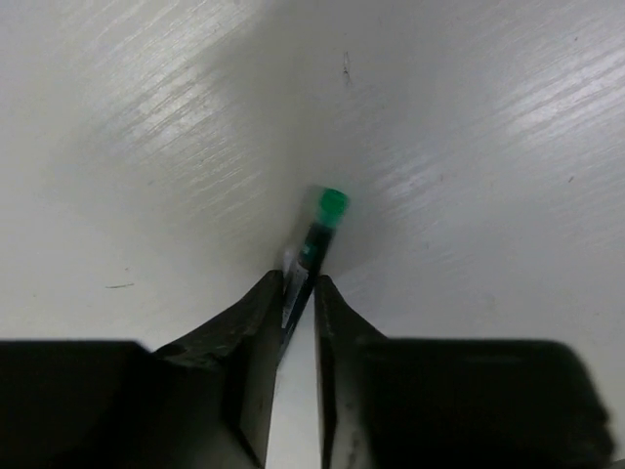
Q1. Find the distance between the spot at pixel <191, 257> and the spot at pixel <172, 272>. [metres] Answer in a sentence.
A1. The actual distance between the spot at pixel <191, 257> and the spot at pixel <172, 272> is close to 0.011 m.

Q2. From the camera's point of view, is the spot at pixel <580, 285> more than 0.09 m away?
A2. yep

Q3. the spot at pixel <58, 260> vs the spot at pixel <338, 114>, which is further away
Answer in a sentence.
A3. Out of the spot at pixel <58, 260> and the spot at pixel <338, 114>, the one further from the camera is the spot at pixel <58, 260>.

Q4. How far does the spot at pixel <72, 369> lie from the point of view of this shot, in metres? Answer in a sentence.
A4. From the viewpoint of this photo, the spot at pixel <72, 369> is 0.032 m away.

Q5. How far is the spot at pixel <58, 260> from the spot at pixel <580, 285>, in metres? Answer in a sentence.
A5. Measured in 3D, the distance from the spot at pixel <58, 260> to the spot at pixel <580, 285> is 0.207 m.

Q6. how far away is the spot at pixel <72, 369> from the spot at pixel <338, 114>
[metres] Answer in a sentence.
A6. The straight-line distance between the spot at pixel <338, 114> and the spot at pixel <72, 369> is 0.104 m.

